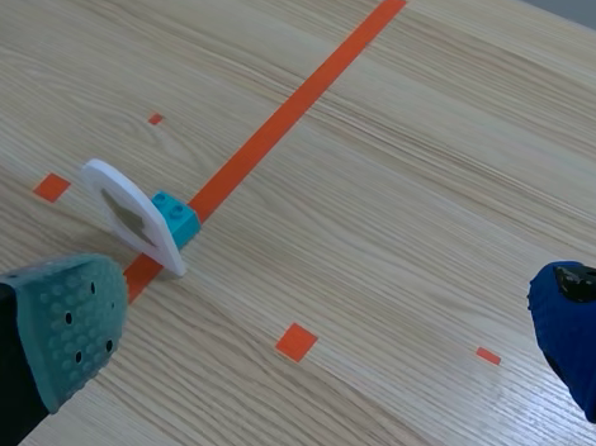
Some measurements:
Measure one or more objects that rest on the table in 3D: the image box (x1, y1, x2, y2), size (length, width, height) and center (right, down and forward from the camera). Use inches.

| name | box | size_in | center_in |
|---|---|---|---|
| white plastic plate | [81, 160, 186, 276] | [2.2, 0.7, 3.1] | [-3.6, 0.1, 12.4] |

